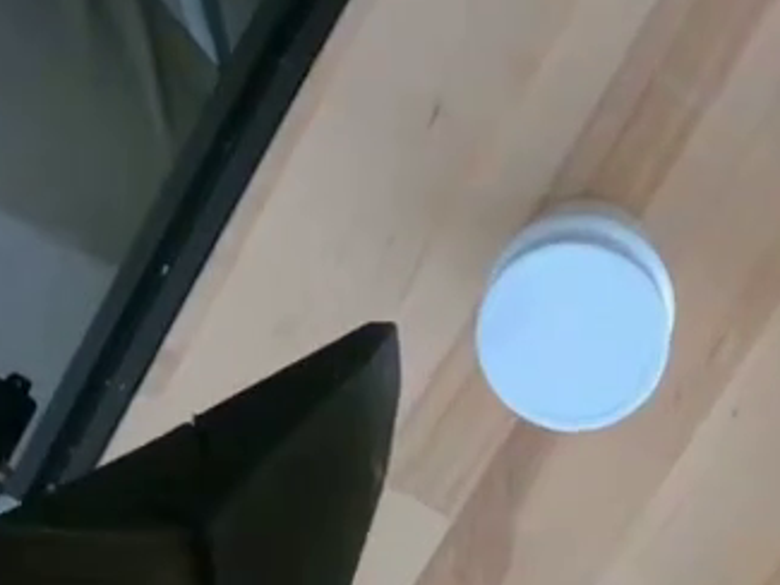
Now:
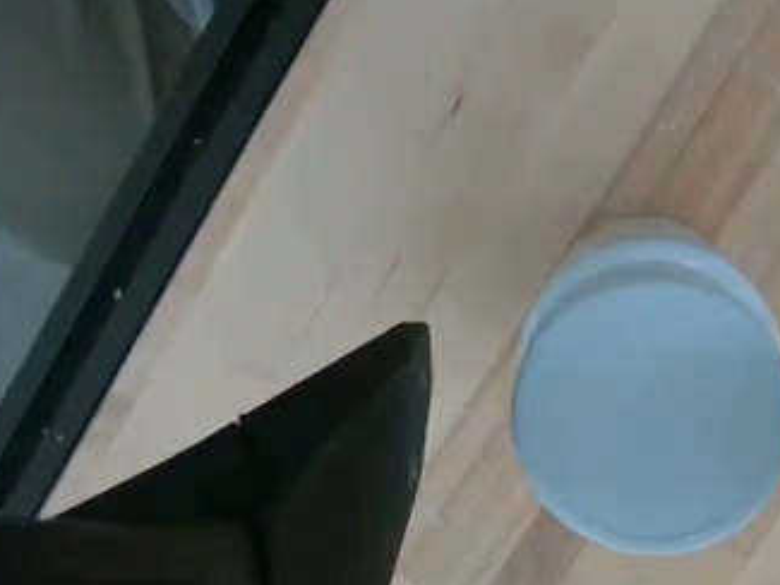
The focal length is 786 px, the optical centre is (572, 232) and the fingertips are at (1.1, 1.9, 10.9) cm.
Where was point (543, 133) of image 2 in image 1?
[504, 134]
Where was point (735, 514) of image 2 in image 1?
[636, 401]
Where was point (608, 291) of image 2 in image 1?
[545, 253]
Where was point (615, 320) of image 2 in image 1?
[550, 273]
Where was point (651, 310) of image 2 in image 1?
[574, 266]
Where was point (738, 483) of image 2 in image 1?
[633, 384]
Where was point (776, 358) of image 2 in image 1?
[664, 309]
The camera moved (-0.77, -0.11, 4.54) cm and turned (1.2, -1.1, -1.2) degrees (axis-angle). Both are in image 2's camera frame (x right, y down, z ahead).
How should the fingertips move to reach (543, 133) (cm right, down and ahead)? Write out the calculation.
Match in image 1: (504, 134)
Lens distortion: small
Corrected for the turn = (504, 134) rotated by (-1.2, 1.1, 1.2) degrees = (521, 150)
Shift in x = 521 − 543 = -22 px
Pixels from centre = 521 − 572 = -51 px
Depth = (focal length × move right − pixels from centre × move ahead) / shift = (786 × (-0.77) − (-51) × 4.54) / (-22) = (-605.22 − (-231.54)) / (-22) = -373.68 / (-22) = 17.0 cm
Right of the camera = (x − centre x) × depth / focal length = (543 − 572) × 17.0 / 786 = -0.6 cm
Down from the camera = (y − centre y) × depth / focal length = (133 − 232) × 17.0 / 786 = -2.1 cm
From the fingertips = (right, down, depth) − fingertips = (-0.6, -2.1, 17.0) − (1.1, 1.9, 10.9) = (-1.7, -4.0, 6.1) cm
Between the fingers? no
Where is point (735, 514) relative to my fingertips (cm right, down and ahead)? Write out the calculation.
Match in image 1: (636, 401)
Lens distortion: small
Corrected for the turn = (636, 401) rotated by (-1.2, 1.1, 1.2) degrees = (648, 420)
Shift in y = 420 − 514 = -94 px
Pixels from centre = 420 − 232 = 188 px
Depth = (focal length × move down − pixels from centre × move ahead) / shift = (786 × (-0.11) − 188 × 4.54) / (-94) = (-86.46 − 853.52) / (-94) = -939.98 / (-94) = 10.0 cm
Right of the camera = (x − centre x) × depth / focal length = (735 − 572) × 10.0 / 786 = 2.1 cm
Down from the camera = (y − centre y) × depth / focal length = (514 − 232) × 10.0 / 786 = 3.6 cm
From the fingertips = (right, down, depth) − fingertips = (2.1, 3.6, 10.0) − (1.1, 1.9, 10.9) = (1.0, 1.7, -0.9) cm
Between the fingers? maybe
